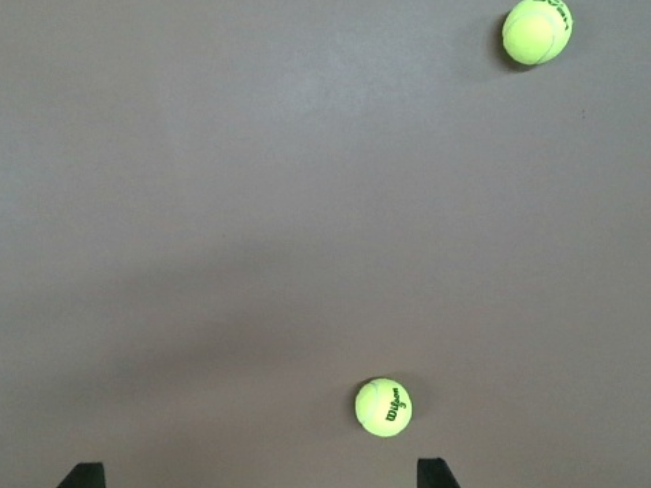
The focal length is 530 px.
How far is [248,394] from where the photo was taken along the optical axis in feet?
2.179

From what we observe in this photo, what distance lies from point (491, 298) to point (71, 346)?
527 mm

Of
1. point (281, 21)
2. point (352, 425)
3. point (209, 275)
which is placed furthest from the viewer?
point (352, 425)

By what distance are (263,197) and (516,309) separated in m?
0.343

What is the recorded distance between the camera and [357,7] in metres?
0.596

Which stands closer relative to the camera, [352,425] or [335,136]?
[335,136]

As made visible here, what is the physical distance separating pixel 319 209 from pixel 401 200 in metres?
0.098

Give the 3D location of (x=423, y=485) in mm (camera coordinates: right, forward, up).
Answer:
(27, 141, -66)

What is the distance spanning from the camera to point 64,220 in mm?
612

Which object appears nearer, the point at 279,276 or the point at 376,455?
the point at 279,276

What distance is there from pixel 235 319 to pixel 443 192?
0.294 metres

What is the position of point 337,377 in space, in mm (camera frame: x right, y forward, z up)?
(14, 669, -171)

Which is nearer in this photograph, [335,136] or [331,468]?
[335,136]

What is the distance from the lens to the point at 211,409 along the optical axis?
66.4cm

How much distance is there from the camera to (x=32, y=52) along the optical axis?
579mm

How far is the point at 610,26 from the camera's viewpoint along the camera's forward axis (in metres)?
0.619

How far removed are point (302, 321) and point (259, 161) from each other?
201 millimetres

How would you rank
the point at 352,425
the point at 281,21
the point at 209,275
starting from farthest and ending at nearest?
the point at 352,425
the point at 209,275
the point at 281,21

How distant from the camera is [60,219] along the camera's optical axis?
61.1 cm

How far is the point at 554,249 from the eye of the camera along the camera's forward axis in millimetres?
659

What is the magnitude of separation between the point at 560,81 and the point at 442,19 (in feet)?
0.501

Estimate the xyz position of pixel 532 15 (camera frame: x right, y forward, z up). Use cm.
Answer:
(21.0, 56.1, 23.2)

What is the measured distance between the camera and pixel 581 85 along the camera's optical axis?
62.8 centimetres
